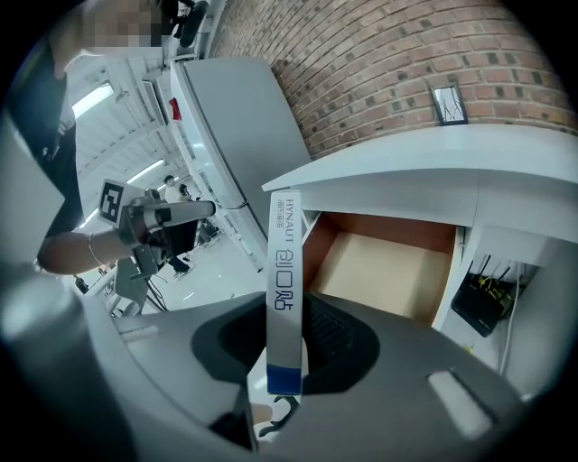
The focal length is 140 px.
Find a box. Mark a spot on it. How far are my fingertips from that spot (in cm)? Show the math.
Where the fingertips would meet: at (281, 288), depth ≈ 10.7 cm
Box: at (284, 290), depth ≈ 8.6 cm
Ahead = object depth − fingertip depth = 8.6 − 10.7 = -2.1 cm
Right of the fingertips ≈ 0.3 cm
Down from the fingertips ≈ -0.9 cm
Total distance = √(ahead² + right² + down²) = √((-2.1)² + 0.3² + (-0.9)²) = 2.3 cm
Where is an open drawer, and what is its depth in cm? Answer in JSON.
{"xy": [387, 270], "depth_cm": 24.0}
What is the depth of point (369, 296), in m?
0.238
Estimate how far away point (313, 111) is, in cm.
65.4
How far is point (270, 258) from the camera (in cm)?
9.2
